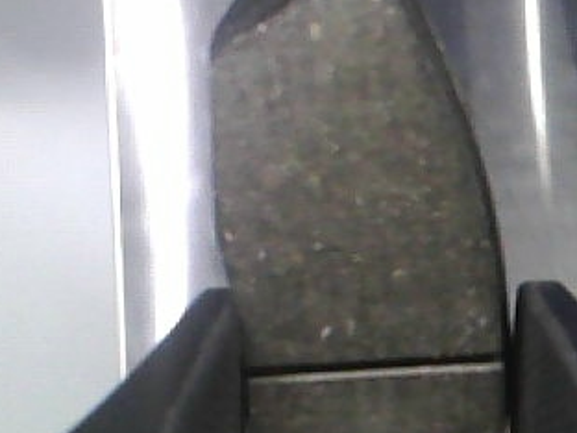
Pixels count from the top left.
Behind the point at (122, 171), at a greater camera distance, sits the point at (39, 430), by 79.8 centimeters.
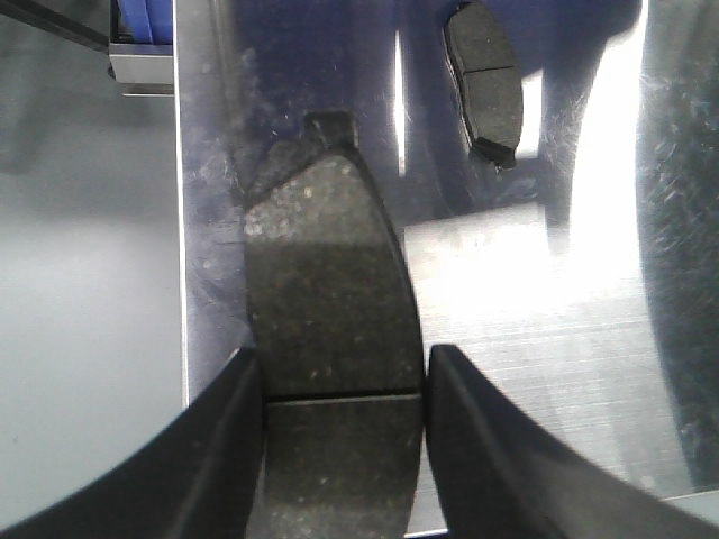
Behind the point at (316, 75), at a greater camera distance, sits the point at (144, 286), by 77.0 centimeters.
